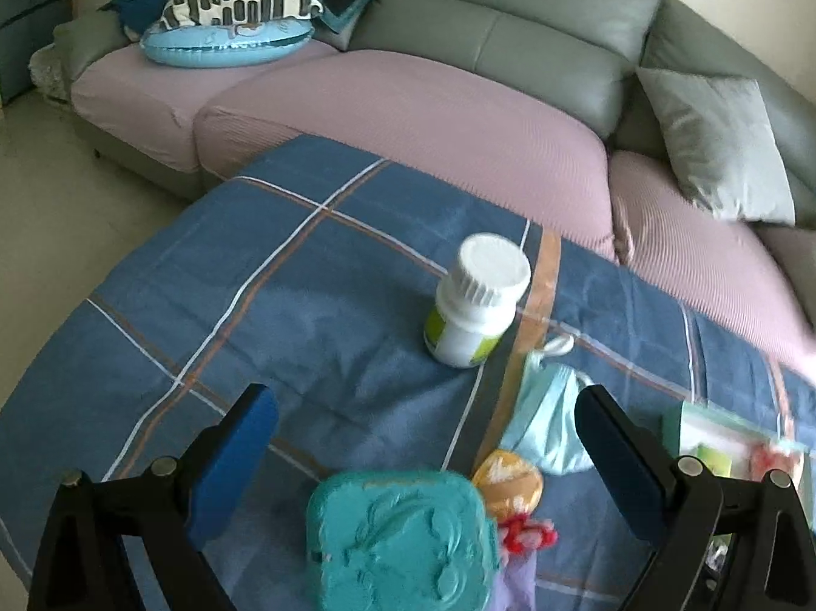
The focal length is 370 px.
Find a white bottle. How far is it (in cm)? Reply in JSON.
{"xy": [477, 297], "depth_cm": 22.6}
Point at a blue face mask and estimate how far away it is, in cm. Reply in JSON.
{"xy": [541, 432], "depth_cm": 23.2}
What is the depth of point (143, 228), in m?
0.823
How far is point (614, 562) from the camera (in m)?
0.190
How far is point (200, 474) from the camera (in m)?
0.061
